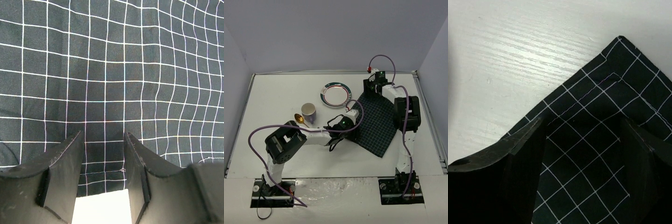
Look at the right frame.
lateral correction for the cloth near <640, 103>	Right.
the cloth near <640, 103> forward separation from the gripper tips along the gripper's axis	7 mm.
